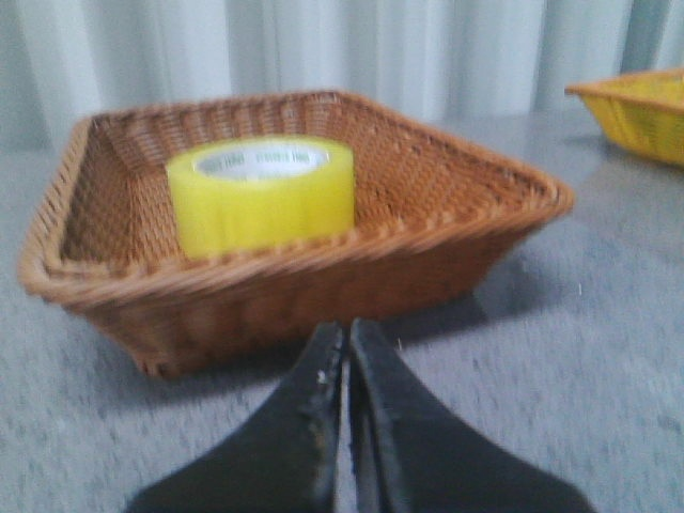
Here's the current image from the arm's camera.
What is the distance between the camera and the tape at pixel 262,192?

The tape at pixel 262,192 sits about 264 millimetres away.

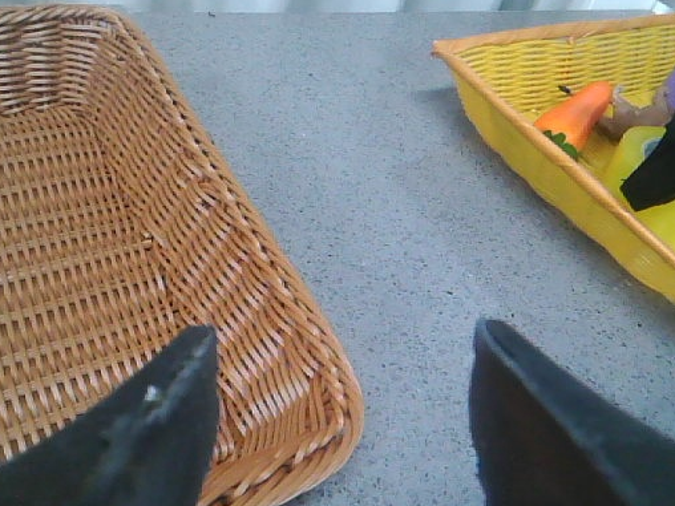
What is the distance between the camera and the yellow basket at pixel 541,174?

The yellow basket at pixel 541,174 sits about 443 millimetres away.

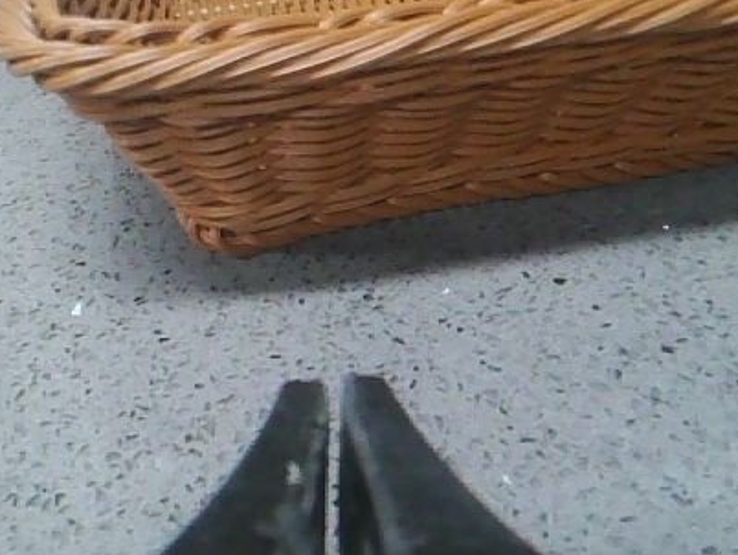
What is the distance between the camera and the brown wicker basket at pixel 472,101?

The brown wicker basket at pixel 472,101 sits about 192 millimetres away.

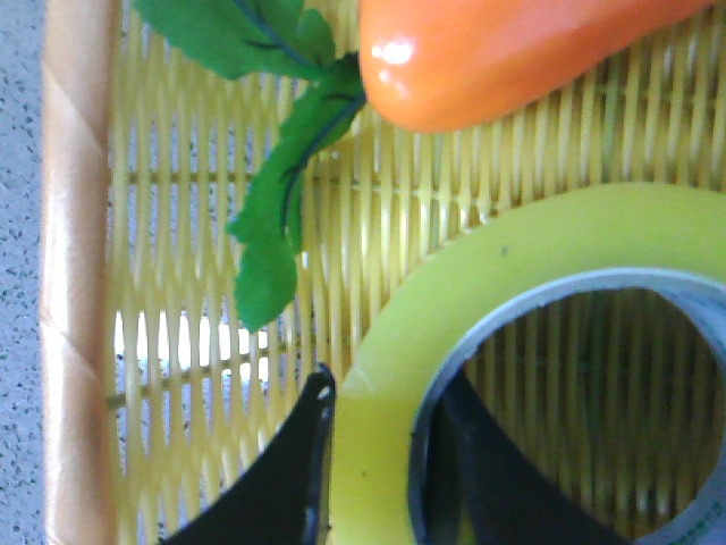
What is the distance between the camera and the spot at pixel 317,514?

The spot at pixel 317,514 sits about 96 millimetres away.

